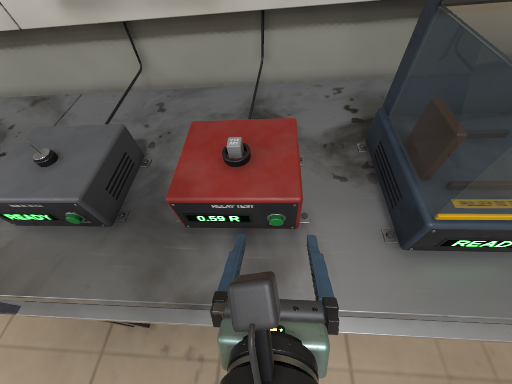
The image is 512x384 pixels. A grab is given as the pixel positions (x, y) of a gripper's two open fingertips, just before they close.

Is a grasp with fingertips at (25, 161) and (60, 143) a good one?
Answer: No

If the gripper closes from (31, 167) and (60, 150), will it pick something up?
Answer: Yes

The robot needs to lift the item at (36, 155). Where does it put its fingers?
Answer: [[32, 168], [61, 150]]

